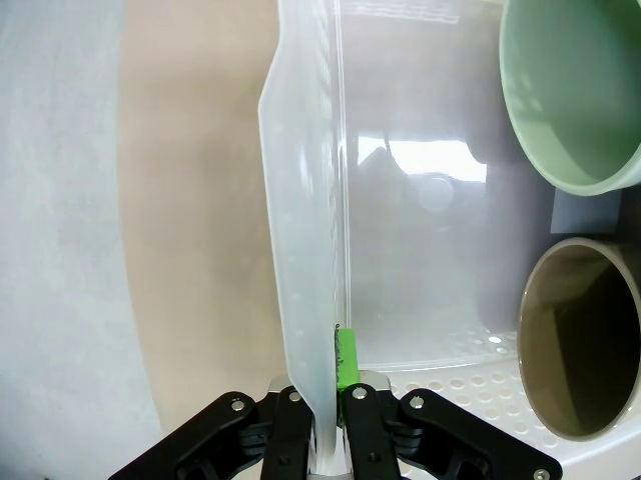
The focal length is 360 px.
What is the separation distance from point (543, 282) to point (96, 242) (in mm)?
228

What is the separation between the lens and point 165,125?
0.147 metres

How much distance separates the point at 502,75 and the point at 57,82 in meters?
0.210

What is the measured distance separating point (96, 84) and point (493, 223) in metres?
0.203

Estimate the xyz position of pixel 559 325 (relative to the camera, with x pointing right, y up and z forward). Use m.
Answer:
(0.125, -0.042, 0.158)

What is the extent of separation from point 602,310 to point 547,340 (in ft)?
0.133

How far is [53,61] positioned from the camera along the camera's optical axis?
0.442 ft

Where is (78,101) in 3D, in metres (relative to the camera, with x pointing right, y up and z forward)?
(-0.121, 0.072, 0.143)

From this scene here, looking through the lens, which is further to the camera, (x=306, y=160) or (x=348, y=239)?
(x=348, y=239)

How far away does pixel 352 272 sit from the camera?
0.551ft

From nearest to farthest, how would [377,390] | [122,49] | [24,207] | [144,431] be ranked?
[377,390], [122,49], [24,207], [144,431]

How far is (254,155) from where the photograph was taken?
15.1 centimetres

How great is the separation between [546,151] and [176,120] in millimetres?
153

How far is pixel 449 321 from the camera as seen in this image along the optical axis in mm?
175

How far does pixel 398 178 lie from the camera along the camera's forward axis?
15.3 cm

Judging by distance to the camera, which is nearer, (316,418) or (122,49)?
(316,418)

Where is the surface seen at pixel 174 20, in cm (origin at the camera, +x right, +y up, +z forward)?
(-6.5, 10.1, 13.1)

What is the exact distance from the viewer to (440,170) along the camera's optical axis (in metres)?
0.151

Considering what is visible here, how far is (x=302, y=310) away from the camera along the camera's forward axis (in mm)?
89

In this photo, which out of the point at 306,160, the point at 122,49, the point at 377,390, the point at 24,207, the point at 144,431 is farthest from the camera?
the point at 144,431

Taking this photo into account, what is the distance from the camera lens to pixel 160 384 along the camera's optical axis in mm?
195

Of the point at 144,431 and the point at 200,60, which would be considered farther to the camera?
the point at 144,431

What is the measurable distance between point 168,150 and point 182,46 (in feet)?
0.158
